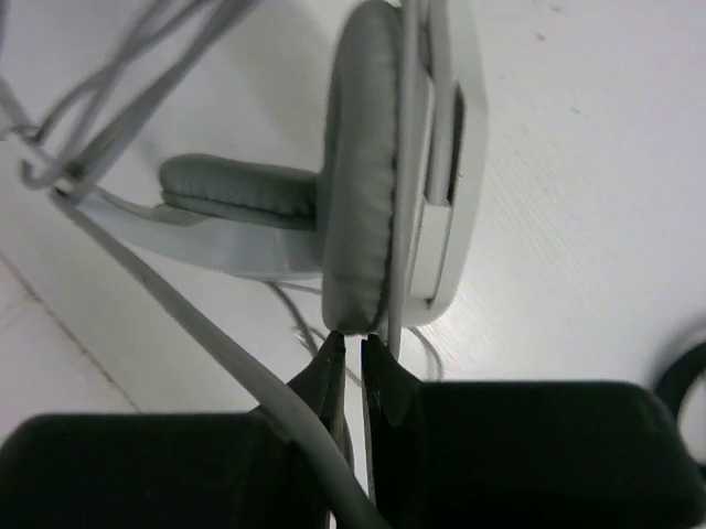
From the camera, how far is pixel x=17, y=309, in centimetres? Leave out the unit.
36.7
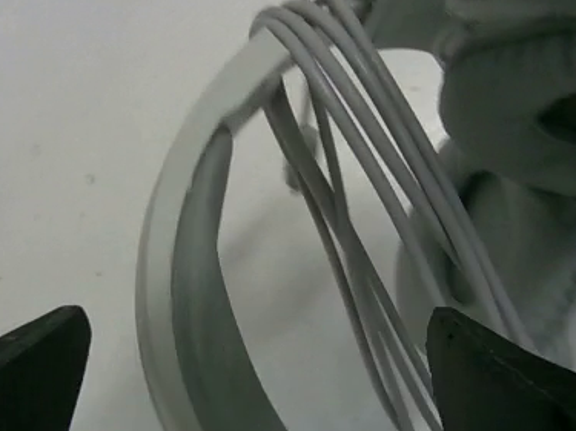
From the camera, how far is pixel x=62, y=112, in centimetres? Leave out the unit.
43.7
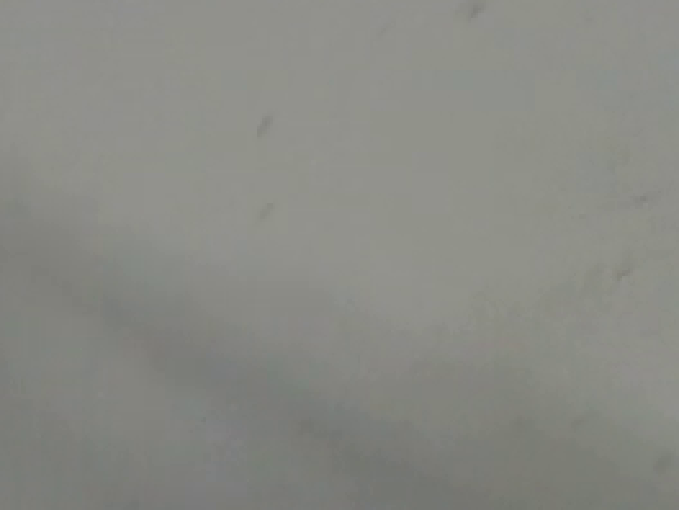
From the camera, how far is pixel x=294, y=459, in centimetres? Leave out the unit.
27.1
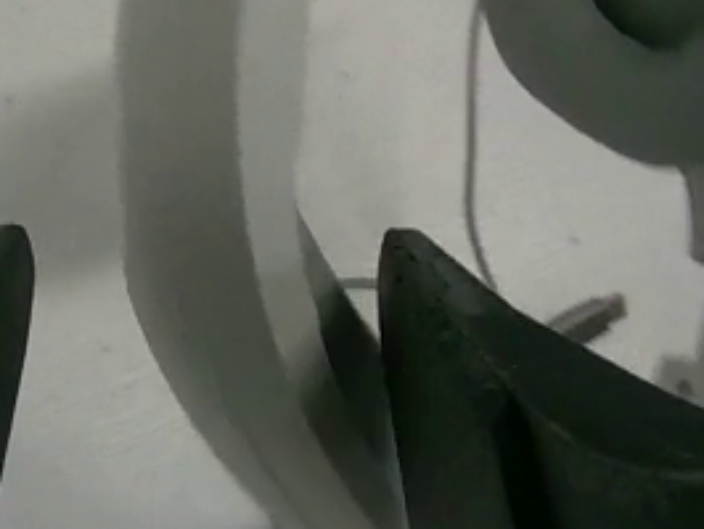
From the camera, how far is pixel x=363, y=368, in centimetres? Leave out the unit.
14.8
